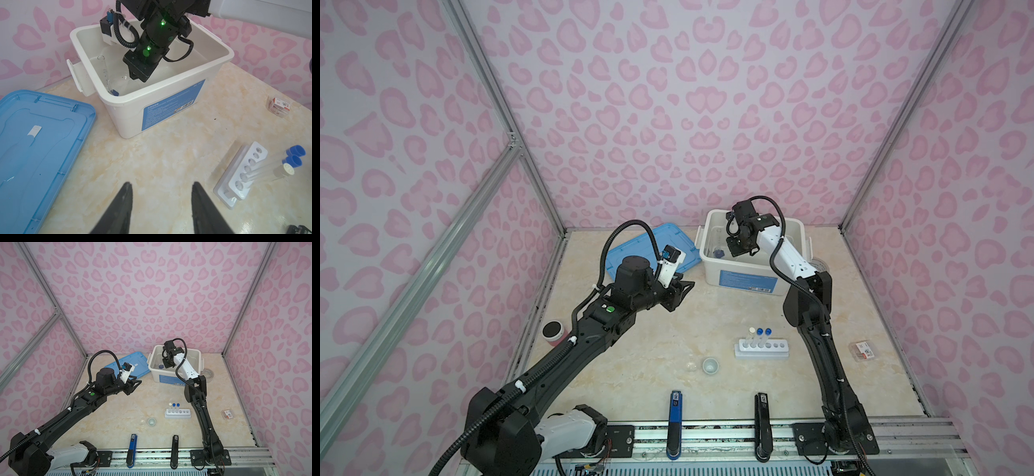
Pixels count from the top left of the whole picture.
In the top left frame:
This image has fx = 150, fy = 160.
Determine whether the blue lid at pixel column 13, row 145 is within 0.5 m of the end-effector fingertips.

yes

